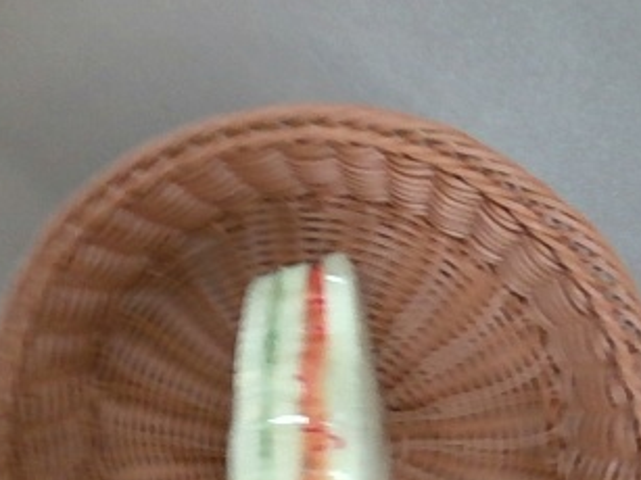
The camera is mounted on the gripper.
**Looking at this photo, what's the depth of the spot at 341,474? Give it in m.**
0.277m or so.

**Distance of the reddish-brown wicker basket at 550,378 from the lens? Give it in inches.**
The reddish-brown wicker basket at 550,378 sits about 14.0in away.

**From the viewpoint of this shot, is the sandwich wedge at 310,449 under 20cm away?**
No

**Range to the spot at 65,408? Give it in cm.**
37.1cm, roughly.

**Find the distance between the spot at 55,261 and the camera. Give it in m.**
It's roughly 0.336m from the lens.

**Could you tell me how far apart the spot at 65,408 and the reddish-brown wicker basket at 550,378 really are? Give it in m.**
About 0.222m.

